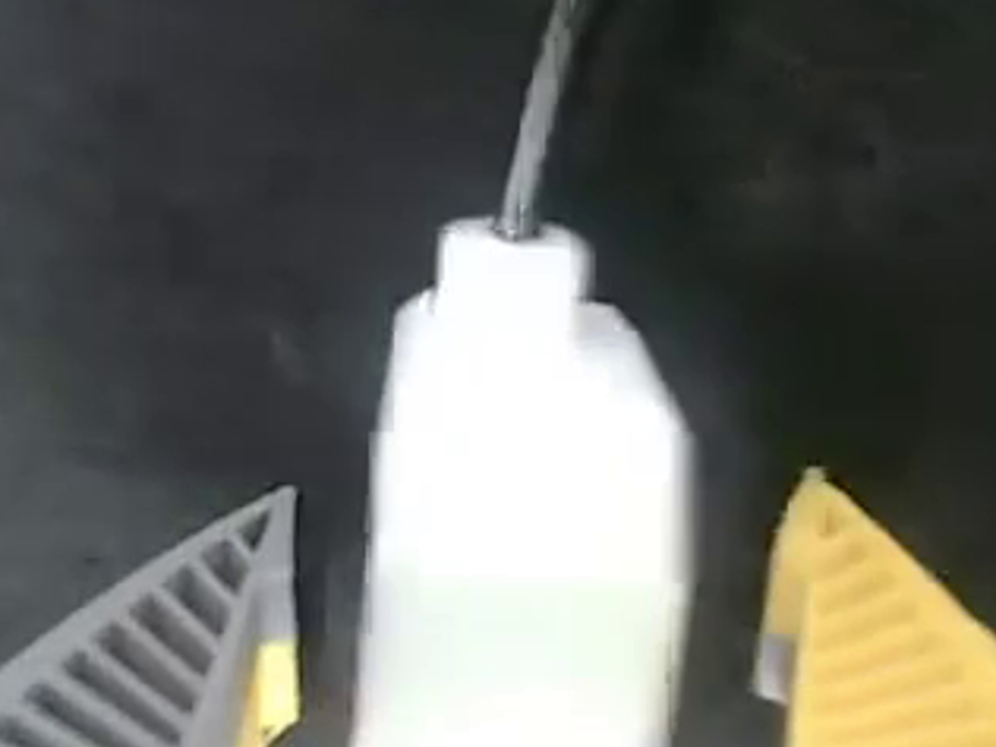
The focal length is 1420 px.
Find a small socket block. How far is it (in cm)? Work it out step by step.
Position in the image: (512, 647)
Edge pixels: (365, 615), (682, 640)
Size in pixels = √((682 − 365)² + (640 − 615)²) = 318 px
Physical size ≈ 2.5 cm
Depth = focal length × physical size ÷ size in pixels = 1420 × 2.5 ÷ 318 = 11.2 cm
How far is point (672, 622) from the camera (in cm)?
11.3
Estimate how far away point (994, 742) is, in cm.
9.8
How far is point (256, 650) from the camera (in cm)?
11.5
